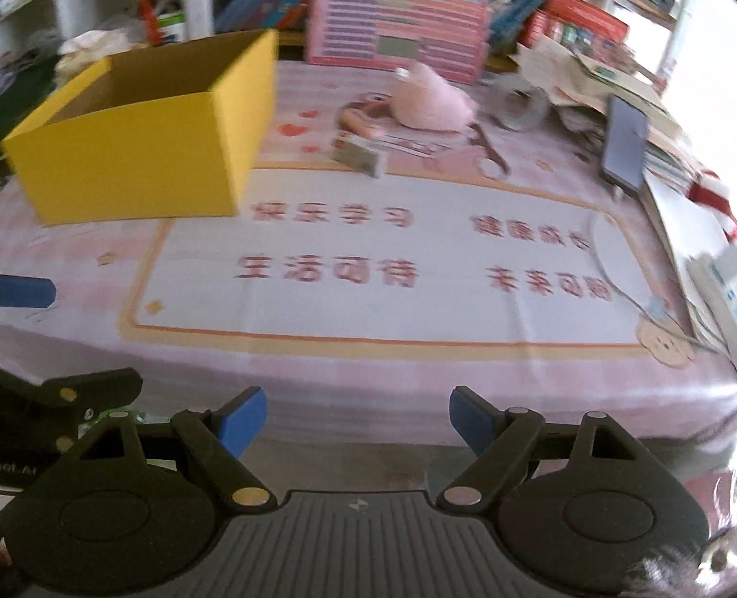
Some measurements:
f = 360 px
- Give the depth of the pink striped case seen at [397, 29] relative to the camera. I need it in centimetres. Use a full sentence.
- The camera is separated from the pink striped case seen at [397, 29] by 50.5 centimetres.
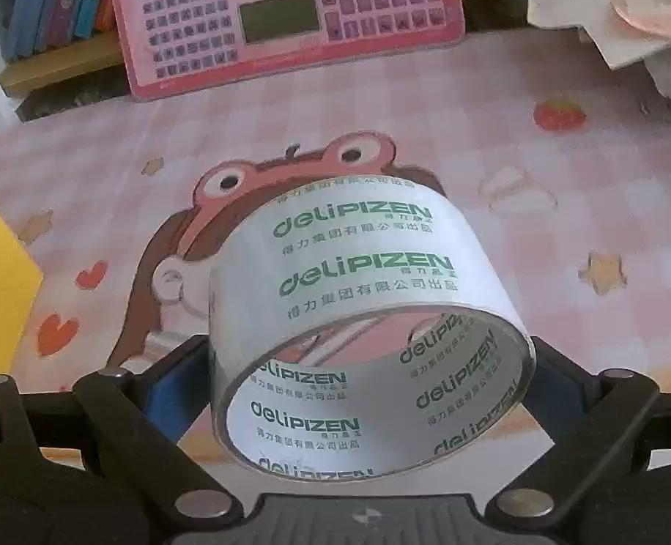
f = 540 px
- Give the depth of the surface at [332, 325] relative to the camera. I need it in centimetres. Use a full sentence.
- The camera is separated from the surface at [332, 325] by 9.7 centimetres.
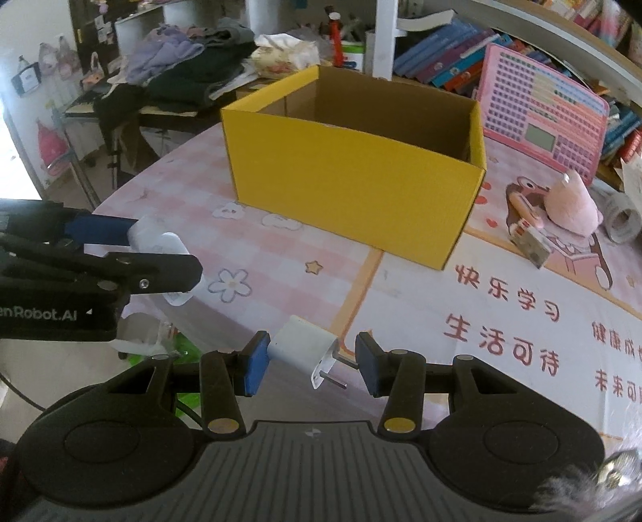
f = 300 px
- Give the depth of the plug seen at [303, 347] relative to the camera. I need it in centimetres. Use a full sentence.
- The camera is separated from the plug seen at [303, 347] by 12.9 centimetres.
